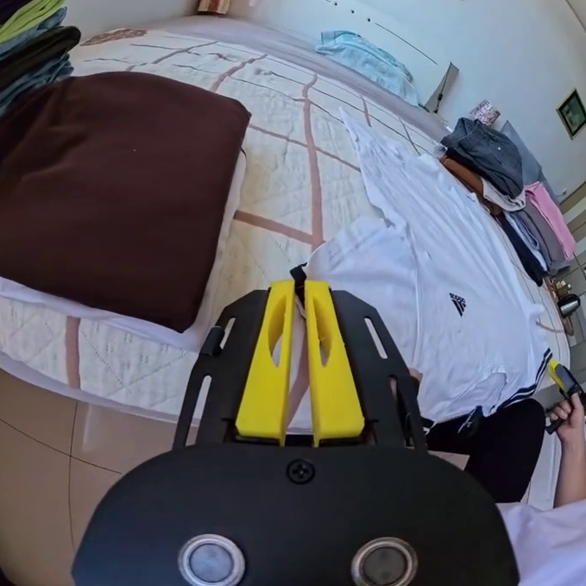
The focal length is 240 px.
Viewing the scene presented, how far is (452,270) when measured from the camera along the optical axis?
34.2 centimetres

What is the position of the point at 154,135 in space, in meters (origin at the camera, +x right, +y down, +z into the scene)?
(-0.117, -0.132, 0.157)

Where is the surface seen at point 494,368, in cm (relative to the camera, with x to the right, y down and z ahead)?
(33.4, 12.8, 30.7)

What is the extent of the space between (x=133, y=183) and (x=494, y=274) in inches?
24.90

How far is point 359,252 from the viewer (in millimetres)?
261

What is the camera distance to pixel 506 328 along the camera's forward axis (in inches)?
14.34

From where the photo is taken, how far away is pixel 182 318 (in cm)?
13.1

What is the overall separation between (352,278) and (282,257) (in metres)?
0.077

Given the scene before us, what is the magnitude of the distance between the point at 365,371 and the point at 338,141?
1.492 feet

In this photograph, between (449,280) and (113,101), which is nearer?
(113,101)

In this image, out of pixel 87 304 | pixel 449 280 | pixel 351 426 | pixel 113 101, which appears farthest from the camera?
pixel 449 280

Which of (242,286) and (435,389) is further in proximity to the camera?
(435,389)

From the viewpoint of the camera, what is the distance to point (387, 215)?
329 millimetres

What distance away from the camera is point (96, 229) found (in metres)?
0.117

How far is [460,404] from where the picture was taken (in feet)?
1.001

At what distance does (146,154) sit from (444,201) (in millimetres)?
585

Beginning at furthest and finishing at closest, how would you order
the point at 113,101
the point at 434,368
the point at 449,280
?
the point at 449,280 > the point at 434,368 > the point at 113,101

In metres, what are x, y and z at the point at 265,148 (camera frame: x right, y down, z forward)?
(-0.038, -0.198, 0.299)

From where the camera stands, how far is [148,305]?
12.3cm

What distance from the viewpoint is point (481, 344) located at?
1.009ft

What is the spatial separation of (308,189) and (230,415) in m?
0.277

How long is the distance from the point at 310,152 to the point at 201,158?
0.737 ft

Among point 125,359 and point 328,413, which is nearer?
point 328,413
